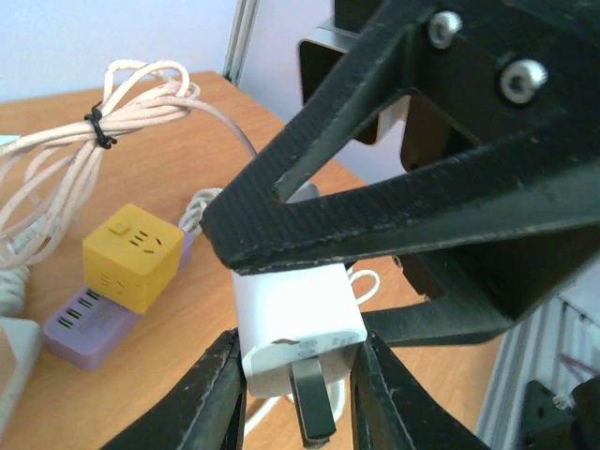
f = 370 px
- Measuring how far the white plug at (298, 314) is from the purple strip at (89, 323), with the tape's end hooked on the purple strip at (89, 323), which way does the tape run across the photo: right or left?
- right
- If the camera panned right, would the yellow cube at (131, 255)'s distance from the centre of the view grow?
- yes
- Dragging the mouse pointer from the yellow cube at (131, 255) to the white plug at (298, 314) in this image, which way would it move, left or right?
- right
